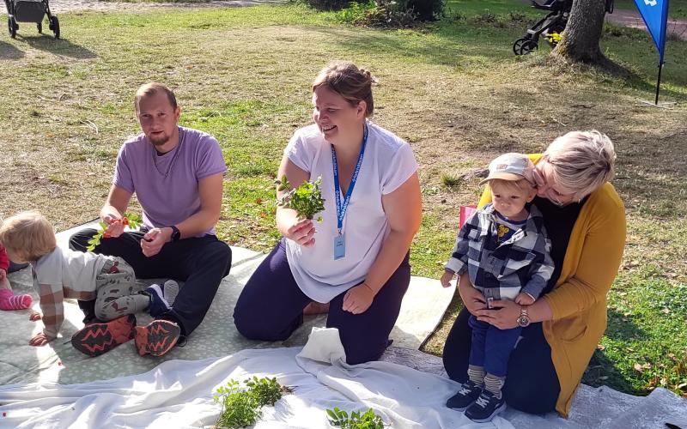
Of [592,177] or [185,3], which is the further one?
[185,3]

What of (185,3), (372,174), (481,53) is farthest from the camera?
(185,3)

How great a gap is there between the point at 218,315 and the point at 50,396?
43.3 inches

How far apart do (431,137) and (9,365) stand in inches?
211

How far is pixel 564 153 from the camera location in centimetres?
292

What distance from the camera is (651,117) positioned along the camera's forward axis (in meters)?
8.67

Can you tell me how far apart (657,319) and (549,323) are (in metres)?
1.27

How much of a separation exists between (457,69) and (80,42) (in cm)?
683

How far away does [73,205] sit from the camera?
5.76 m

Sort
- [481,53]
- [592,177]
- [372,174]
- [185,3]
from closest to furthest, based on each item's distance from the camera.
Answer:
1. [592,177]
2. [372,174]
3. [481,53]
4. [185,3]

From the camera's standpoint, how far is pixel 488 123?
8.37 meters

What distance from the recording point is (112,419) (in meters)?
3.12

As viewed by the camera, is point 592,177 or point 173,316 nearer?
point 592,177

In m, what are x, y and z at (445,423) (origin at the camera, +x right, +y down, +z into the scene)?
(0.45, 0.93, 3.11)

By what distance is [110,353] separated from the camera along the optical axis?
3.67 metres

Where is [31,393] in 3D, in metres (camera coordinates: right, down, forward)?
(-1.47, 0.84, 3.29)

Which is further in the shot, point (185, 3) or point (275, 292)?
point (185, 3)

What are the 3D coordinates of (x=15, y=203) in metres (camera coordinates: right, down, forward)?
(-2.68, -0.09, 5.68)

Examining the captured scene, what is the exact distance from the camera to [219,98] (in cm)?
938

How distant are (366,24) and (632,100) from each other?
7894 mm

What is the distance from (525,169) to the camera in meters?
3.02

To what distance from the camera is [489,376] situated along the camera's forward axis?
3166 millimetres

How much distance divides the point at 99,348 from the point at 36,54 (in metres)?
9.35
